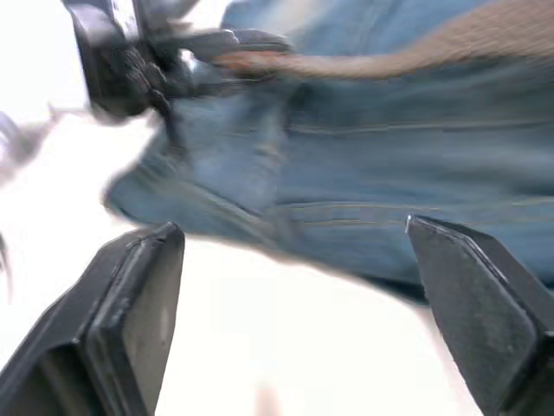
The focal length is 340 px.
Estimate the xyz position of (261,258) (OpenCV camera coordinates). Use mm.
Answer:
(-10, 36, 227)

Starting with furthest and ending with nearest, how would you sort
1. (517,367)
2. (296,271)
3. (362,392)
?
(296,271), (362,392), (517,367)

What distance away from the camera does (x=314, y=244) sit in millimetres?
203

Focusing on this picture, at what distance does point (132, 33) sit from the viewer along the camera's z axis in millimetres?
174

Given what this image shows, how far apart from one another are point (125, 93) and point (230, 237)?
0.391 feet

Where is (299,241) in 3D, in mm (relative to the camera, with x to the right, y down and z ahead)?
(14, 23, 211)

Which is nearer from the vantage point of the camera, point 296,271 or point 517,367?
point 517,367

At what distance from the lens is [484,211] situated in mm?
147

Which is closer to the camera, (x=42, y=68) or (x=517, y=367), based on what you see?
(x=517, y=367)

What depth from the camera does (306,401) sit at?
159 millimetres

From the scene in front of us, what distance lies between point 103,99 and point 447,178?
183 mm

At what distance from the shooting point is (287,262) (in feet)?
0.698

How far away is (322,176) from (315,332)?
91 millimetres

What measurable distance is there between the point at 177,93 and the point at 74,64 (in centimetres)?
5.6

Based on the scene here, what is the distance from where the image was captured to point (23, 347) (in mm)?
57

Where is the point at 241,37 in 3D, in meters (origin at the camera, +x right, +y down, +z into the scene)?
(-0.021, -0.100, 0.202)

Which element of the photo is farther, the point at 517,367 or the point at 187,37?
the point at 187,37

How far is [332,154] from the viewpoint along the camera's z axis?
21.2cm

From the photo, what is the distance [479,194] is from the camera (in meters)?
0.151

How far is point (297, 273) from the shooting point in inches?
8.04

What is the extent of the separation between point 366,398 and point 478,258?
104 millimetres

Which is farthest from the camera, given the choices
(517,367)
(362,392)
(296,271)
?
(296,271)

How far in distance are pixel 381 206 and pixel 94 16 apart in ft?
0.579
